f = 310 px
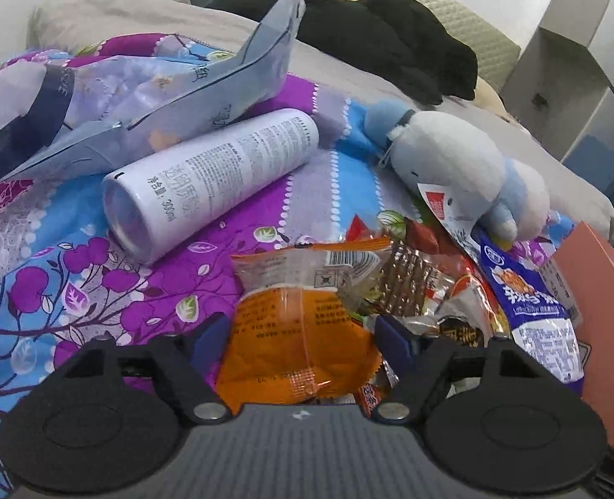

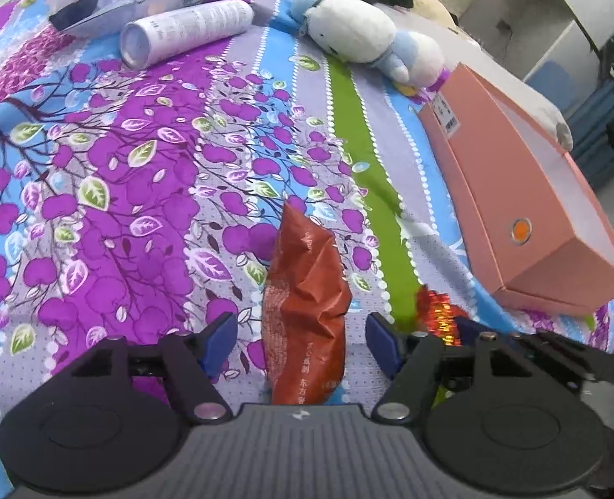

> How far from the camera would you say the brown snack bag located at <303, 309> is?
Approximately 14.5 cm.
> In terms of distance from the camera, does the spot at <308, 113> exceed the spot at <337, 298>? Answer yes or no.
Yes.
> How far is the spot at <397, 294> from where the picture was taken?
Roughly 22.7 cm from the viewpoint.
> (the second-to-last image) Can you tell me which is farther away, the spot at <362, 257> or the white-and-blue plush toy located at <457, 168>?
The white-and-blue plush toy located at <457, 168>, by depth.
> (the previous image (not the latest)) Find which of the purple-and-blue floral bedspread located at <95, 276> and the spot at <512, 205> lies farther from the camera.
Looks like the spot at <512, 205>.
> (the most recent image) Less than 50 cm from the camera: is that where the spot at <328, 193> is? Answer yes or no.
Yes.
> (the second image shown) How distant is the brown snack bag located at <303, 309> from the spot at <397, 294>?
Roughly 10.8 cm.
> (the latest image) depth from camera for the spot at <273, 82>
Its depth is about 32.4 cm.
